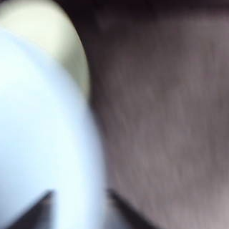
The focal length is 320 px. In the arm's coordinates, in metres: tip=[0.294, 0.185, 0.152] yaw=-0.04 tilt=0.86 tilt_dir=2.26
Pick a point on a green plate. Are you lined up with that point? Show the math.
Green plate: pixel (39, 29)
Spot straight below the gripper: (196, 204)
Gap right in the picture ≈ -0.123 m
Gap up in the picture ≈ 0.168 m
Picture right, in the arm's axes = (cos(yaw), sin(yaw)) = (cos(-0.04), sin(-0.04)) = (0.999, -0.040)
Picture up, in the arm's axes = (-sin(yaw), cos(yaw)) = (0.040, 0.999)
Move = gap right × picture right + gap up × picture up = -0.123 × (0.999, -0.040) + 0.168 × (0.040, 0.999) = (-0.116, 0.173) m
New position = tip + move = (0.294, 0.185) + (-0.116, 0.173) = (0.178, 0.358) m
Length of the move = √((-0.116)² + 0.173²) = 0.208 m
Lined up (within 0.02 m)? 0.208 ≥ 0.02, so no
